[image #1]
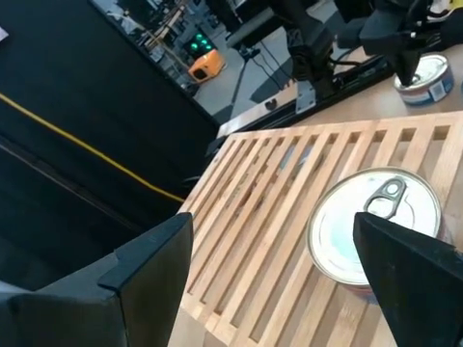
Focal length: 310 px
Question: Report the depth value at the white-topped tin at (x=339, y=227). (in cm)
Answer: 21

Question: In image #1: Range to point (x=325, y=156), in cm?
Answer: 34

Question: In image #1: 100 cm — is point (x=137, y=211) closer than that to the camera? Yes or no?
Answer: no

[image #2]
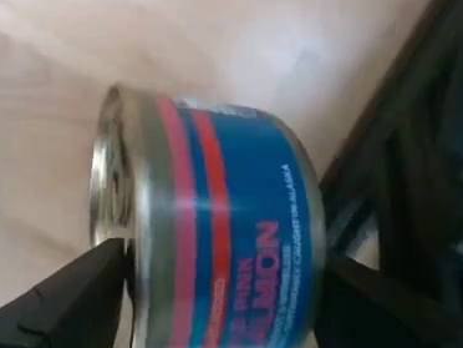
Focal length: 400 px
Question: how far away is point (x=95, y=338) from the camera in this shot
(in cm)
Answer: 7

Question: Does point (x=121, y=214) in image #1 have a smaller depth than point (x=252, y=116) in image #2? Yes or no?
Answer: no

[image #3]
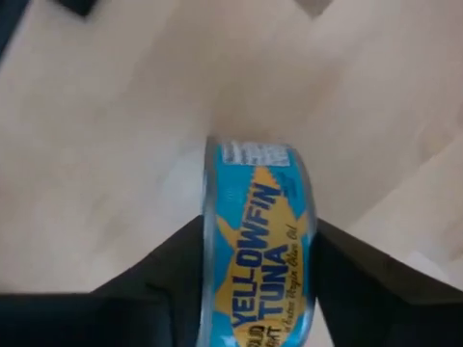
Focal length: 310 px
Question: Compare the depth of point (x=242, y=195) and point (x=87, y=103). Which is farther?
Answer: point (x=87, y=103)

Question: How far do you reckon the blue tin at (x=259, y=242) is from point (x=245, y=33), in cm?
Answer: 9

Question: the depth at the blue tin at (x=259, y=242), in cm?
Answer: 8

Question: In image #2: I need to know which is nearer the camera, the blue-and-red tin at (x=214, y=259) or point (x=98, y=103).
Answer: blue-and-red tin at (x=214, y=259)

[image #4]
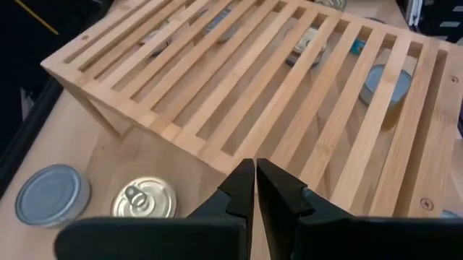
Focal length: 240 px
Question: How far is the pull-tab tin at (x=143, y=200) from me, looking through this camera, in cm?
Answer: 31

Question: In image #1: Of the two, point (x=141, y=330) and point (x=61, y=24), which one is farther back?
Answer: point (x=61, y=24)

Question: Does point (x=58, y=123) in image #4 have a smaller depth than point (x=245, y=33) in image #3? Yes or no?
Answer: no

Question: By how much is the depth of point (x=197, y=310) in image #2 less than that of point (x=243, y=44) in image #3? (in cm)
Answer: 5

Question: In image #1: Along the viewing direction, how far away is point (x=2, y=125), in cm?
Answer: 153

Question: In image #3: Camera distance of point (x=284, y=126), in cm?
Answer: 15

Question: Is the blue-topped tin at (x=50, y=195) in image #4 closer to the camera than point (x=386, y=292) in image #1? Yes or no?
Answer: no

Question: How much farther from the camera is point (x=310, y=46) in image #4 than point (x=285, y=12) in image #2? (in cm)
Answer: 11

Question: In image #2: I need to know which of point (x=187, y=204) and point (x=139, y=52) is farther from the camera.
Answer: point (x=139, y=52)

